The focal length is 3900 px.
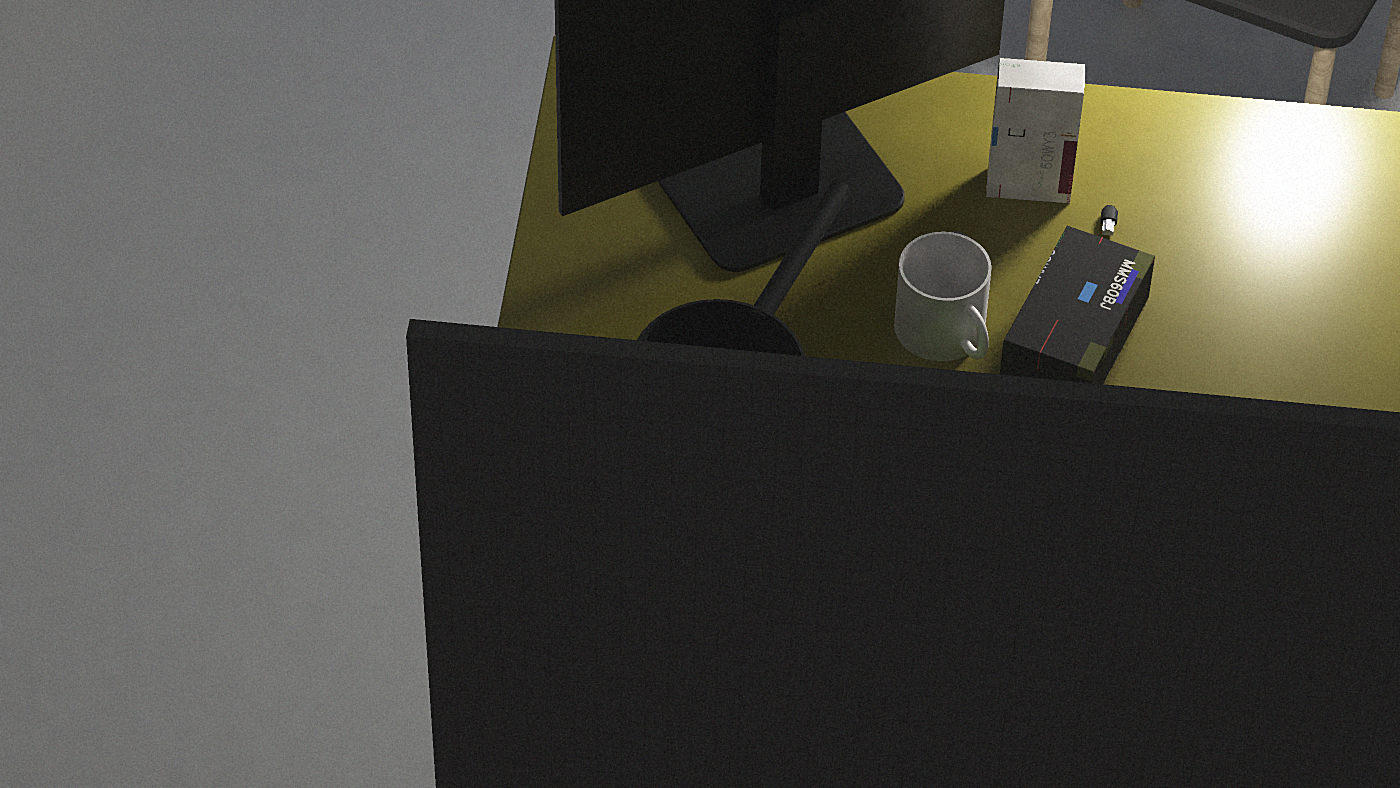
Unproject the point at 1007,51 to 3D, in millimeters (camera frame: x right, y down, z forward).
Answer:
(431, -480, 5465)

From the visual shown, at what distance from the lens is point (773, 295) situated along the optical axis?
3815 millimetres

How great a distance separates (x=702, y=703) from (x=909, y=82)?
723 mm

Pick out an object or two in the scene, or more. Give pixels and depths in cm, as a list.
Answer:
- mug (943,297): 394.2 cm
- box (1035,130): 395.4 cm

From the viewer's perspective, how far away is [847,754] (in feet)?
12.235

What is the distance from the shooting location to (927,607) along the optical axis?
11.609 ft

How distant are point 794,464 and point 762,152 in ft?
2.116

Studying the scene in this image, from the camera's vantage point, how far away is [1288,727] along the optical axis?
361.7 cm

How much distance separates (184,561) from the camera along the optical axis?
486.7 centimetres

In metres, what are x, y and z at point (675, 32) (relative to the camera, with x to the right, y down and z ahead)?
(-0.024, -0.350, 3.778)

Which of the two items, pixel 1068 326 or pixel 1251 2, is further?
pixel 1251 2

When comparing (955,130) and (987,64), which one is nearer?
(955,130)

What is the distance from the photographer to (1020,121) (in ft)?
12.948

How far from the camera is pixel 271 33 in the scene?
5467mm

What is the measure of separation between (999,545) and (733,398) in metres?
0.293

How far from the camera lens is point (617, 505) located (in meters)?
3.475

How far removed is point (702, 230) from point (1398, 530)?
2.961 feet

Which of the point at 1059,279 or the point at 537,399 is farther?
the point at 1059,279
